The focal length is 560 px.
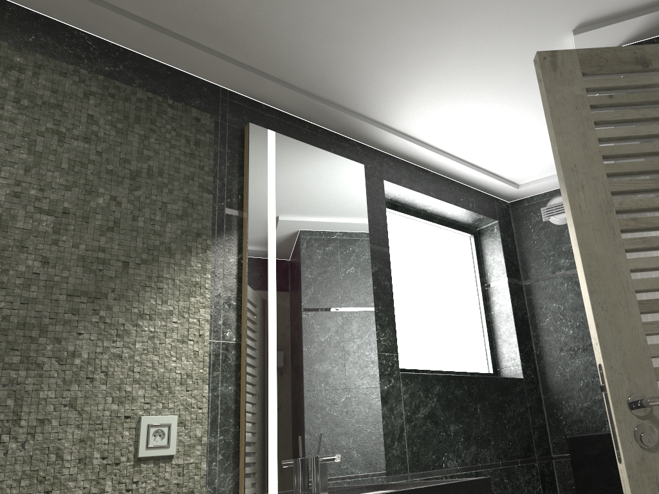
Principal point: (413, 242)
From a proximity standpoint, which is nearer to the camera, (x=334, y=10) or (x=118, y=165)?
(x=118, y=165)

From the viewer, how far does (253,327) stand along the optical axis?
7.32 feet

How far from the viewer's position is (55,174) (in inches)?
76.0

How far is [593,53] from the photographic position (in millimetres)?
1985

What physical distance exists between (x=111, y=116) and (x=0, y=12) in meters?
0.47

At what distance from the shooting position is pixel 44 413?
1693 mm

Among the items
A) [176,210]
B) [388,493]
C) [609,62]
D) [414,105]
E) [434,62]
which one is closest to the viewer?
[388,493]

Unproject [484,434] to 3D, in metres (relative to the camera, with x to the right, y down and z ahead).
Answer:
(0.39, 1.05, 3.08)

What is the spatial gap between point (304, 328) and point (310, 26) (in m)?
1.26

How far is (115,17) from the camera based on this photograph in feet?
6.98

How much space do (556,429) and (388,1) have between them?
265cm

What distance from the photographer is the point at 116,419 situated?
1827 millimetres

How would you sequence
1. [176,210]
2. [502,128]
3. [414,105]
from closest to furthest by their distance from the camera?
[176,210], [414,105], [502,128]

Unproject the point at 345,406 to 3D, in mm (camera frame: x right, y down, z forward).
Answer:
(-294, 708, 2425)

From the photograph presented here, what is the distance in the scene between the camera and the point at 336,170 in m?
2.85

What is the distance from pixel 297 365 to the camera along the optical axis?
91.3 inches

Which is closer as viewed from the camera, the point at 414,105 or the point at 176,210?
the point at 176,210

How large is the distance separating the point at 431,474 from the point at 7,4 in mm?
2591

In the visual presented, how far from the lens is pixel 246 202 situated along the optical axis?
2417 millimetres

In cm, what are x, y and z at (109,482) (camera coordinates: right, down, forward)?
(-95, 75, 175)

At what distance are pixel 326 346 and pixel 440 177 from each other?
59.2 inches

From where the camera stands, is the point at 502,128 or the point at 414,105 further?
the point at 502,128

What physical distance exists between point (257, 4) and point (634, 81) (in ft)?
4.71
